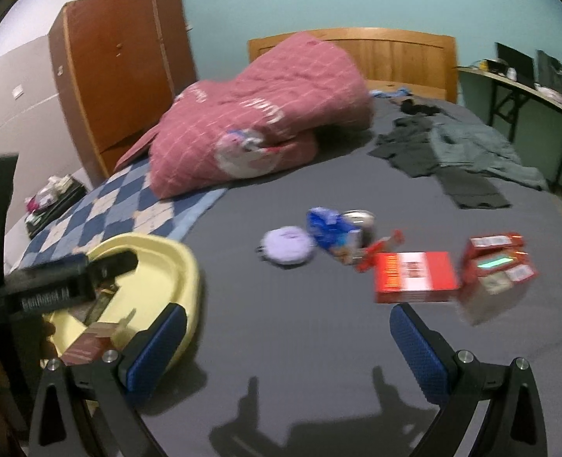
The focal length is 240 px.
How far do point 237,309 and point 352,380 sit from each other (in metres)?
0.151

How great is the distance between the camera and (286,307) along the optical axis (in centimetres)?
26.2

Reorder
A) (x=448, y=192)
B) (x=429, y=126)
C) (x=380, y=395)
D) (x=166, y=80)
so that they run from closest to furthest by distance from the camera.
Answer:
1. (x=380, y=395)
2. (x=448, y=192)
3. (x=429, y=126)
4. (x=166, y=80)

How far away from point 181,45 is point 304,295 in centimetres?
226.9

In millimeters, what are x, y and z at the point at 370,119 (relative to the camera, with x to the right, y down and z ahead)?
(248, -307, 587)

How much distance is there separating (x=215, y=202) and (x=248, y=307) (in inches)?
10.48

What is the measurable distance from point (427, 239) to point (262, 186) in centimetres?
33.3

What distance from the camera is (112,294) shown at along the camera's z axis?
0.961ft

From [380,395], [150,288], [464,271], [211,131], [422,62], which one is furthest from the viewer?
[422,62]

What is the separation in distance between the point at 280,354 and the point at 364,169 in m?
0.417

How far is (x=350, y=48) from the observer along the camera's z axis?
1.253 metres

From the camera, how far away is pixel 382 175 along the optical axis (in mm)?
461

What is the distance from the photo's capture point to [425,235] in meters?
0.305

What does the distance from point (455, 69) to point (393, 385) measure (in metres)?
1.810

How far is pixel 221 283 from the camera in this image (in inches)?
11.98

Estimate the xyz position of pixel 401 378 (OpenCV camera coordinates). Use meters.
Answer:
(0.110, 0.138, 0.168)

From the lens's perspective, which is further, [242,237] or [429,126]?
[429,126]

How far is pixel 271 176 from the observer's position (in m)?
0.520

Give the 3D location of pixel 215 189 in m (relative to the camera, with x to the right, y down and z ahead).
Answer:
(-0.142, -0.084, 0.505)

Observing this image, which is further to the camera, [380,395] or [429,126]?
[429,126]

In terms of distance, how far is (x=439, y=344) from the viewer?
0.067m

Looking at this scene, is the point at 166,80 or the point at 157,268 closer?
the point at 157,268

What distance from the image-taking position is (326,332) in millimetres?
228
